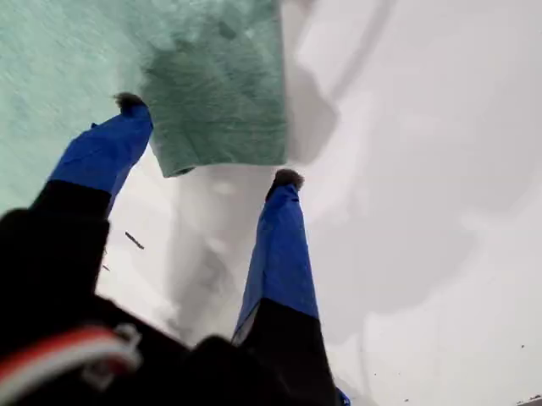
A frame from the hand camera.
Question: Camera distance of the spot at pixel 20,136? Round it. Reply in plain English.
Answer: I'd say 27 cm.

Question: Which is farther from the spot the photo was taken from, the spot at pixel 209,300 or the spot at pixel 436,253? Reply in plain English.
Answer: Looks like the spot at pixel 209,300.

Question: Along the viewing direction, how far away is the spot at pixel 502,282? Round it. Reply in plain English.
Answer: 24 cm or so.

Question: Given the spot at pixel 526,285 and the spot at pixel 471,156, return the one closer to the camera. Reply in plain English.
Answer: Closer: the spot at pixel 471,156

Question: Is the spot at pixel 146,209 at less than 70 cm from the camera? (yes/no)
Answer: yes

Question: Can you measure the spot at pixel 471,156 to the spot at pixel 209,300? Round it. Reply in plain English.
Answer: About 20 cm, straight-line.

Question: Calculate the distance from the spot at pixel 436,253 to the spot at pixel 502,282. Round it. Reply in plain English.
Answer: About 4 cm, straight-line.

